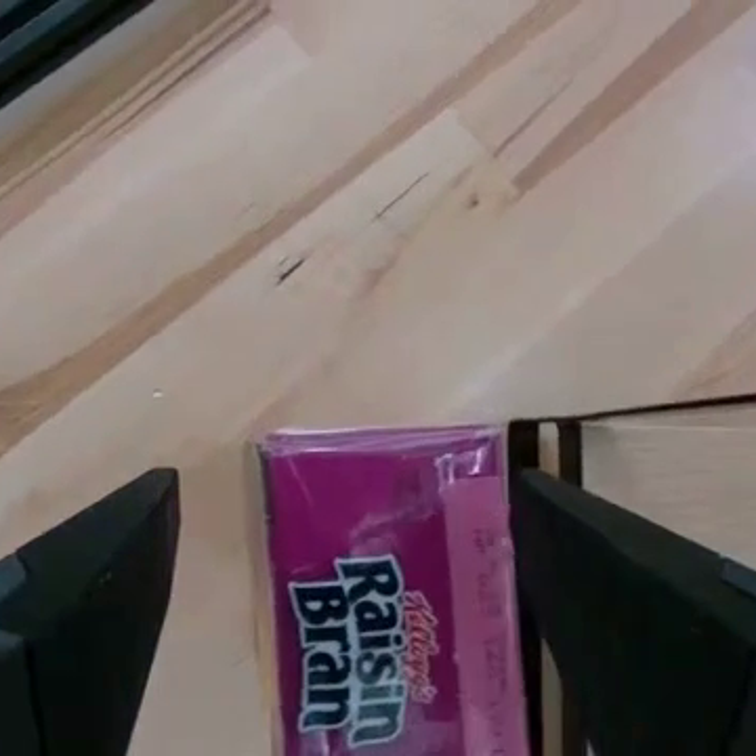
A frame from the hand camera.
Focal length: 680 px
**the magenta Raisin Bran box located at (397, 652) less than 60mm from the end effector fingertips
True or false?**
true

